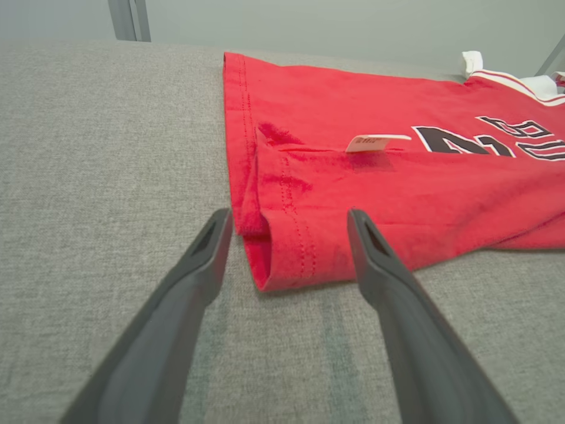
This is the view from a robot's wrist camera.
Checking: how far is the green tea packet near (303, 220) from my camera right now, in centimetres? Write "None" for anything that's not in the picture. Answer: None
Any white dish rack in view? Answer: Nope.
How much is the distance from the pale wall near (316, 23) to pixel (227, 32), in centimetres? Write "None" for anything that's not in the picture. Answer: ~17.6 cm.
